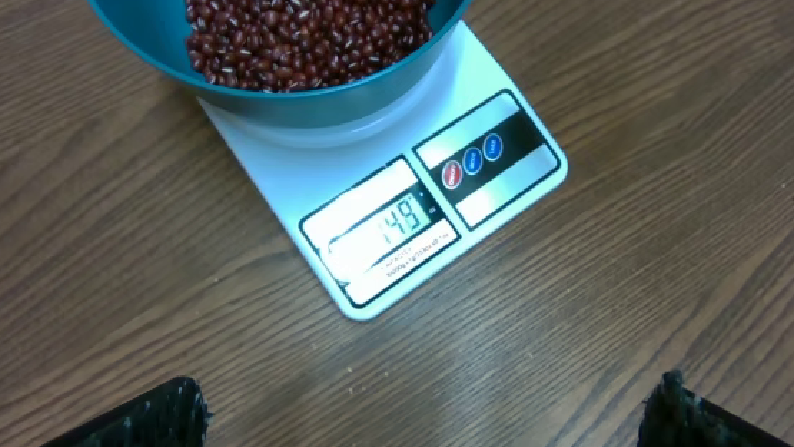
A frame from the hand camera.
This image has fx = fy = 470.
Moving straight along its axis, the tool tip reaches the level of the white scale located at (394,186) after 17 centimetres.
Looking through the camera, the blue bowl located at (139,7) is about 20 centimetres away.
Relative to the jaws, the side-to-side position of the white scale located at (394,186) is 2 centimetres left.
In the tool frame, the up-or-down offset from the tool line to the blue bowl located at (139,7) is 8 centimetres up.
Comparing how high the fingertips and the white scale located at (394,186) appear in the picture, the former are lower.
